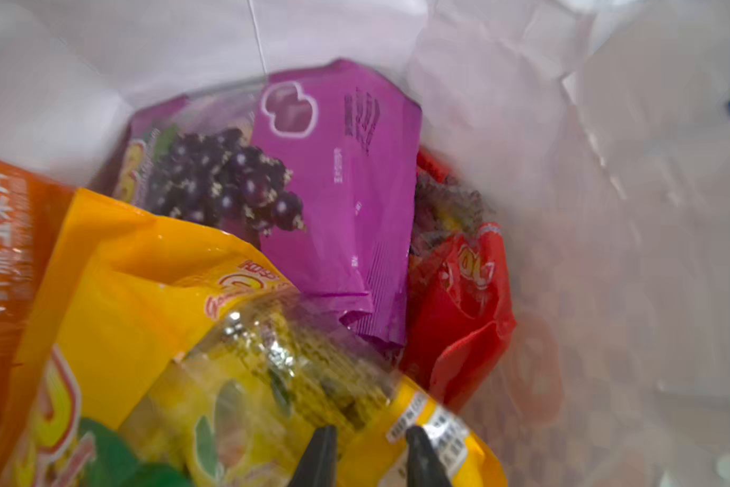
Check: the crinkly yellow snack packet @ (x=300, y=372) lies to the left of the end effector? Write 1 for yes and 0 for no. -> 1
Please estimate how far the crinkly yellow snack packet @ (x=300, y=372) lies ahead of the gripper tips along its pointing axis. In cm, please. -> Approximately 1.0 cm.
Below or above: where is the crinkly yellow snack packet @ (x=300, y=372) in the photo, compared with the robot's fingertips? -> Above.
